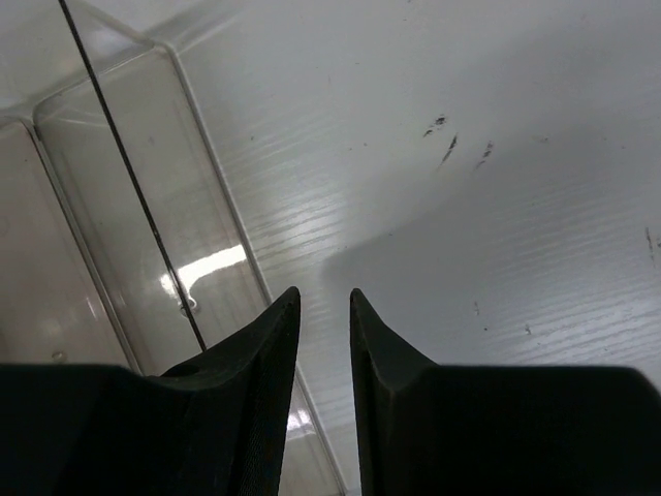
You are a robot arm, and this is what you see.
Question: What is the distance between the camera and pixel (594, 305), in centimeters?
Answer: 16 centimeters

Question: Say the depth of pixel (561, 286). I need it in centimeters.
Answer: 16 centimeters

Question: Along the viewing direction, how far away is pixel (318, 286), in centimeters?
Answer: 18 centimeters

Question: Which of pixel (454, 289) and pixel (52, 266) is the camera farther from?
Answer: pixel (52, 266)

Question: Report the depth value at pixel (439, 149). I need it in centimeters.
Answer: 16 centimeters

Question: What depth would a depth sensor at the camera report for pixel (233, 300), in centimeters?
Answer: 19 centimeters

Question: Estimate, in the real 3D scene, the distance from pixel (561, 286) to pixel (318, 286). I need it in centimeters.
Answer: 10 centimeters

